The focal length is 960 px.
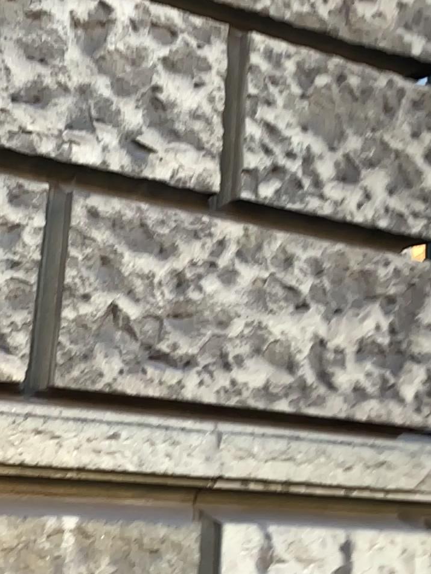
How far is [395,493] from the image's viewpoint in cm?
249

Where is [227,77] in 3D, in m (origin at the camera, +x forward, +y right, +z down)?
(2.38, 0.03, -0.52)

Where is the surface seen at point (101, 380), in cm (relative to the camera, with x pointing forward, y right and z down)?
(212, -25, 21)

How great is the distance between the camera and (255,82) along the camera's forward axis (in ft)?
7.92

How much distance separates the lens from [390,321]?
254 cm

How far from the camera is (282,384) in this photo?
2.34 m

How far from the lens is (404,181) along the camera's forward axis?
2633 mm

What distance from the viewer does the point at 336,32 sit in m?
2.58

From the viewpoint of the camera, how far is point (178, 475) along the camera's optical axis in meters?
2.16

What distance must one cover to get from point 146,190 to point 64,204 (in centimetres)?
21

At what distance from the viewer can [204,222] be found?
231 centimetres

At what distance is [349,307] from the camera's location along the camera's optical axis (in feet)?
8.10

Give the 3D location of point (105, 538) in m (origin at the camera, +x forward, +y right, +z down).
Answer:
(2.07, -0.23, 0.54)
